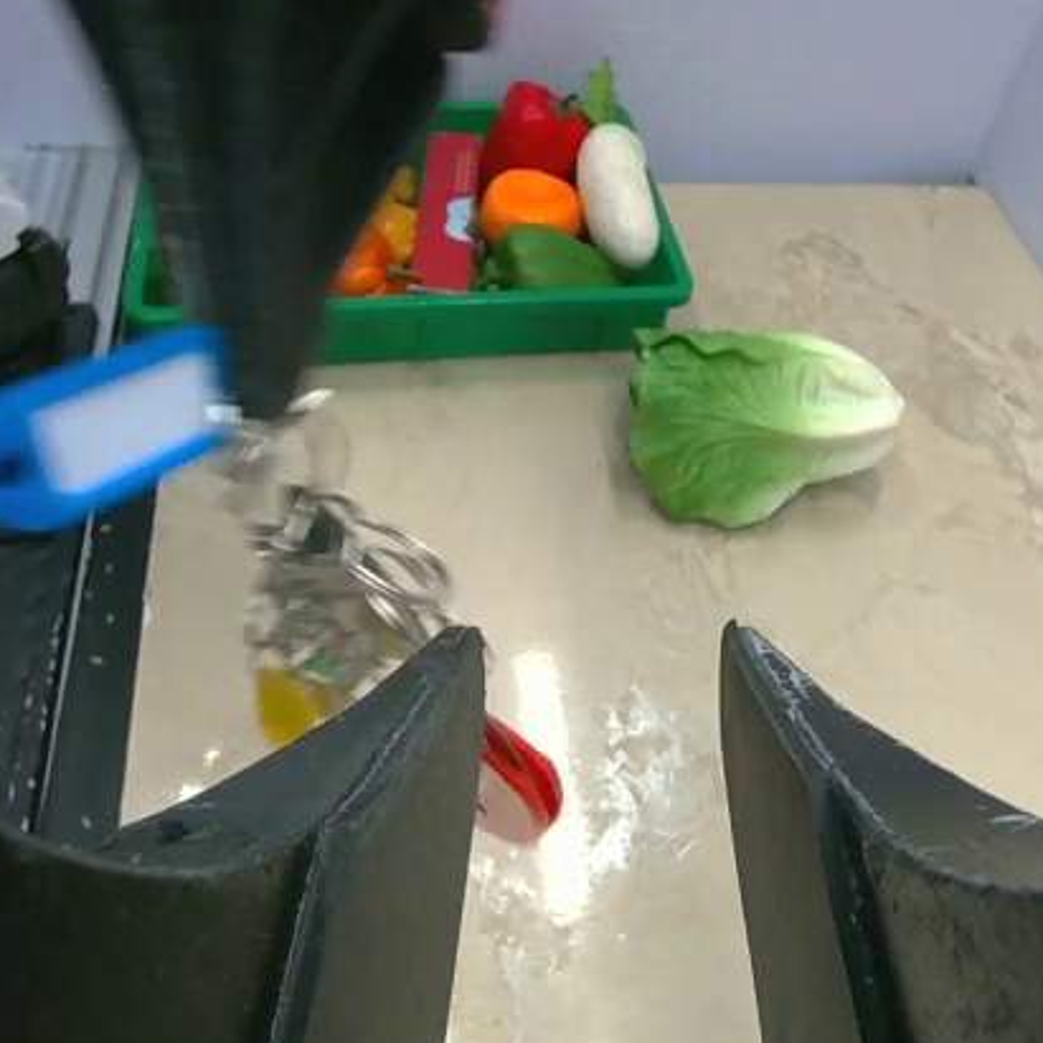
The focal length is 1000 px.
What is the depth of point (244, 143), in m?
0.153
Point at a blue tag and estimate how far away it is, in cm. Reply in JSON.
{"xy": [85, 432], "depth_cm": 14.9}
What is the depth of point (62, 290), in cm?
55.0
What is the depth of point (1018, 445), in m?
0.725
